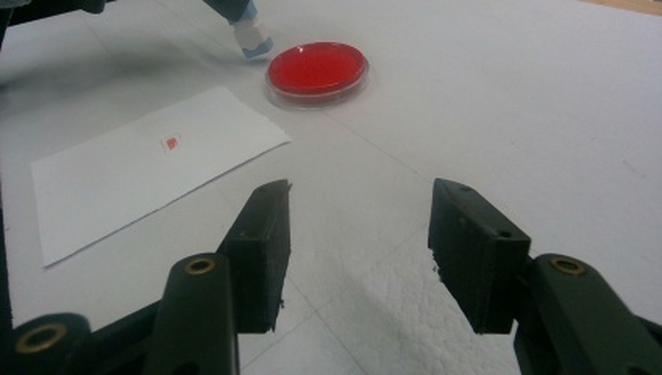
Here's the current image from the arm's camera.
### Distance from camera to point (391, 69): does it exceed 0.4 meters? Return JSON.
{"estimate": false}

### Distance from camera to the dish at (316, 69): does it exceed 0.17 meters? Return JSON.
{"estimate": true}

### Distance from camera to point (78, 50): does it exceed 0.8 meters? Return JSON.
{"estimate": false}

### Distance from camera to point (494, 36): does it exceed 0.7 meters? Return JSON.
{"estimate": false}

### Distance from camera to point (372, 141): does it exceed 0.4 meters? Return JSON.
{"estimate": false}

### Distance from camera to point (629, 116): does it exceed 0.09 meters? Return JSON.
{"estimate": true}

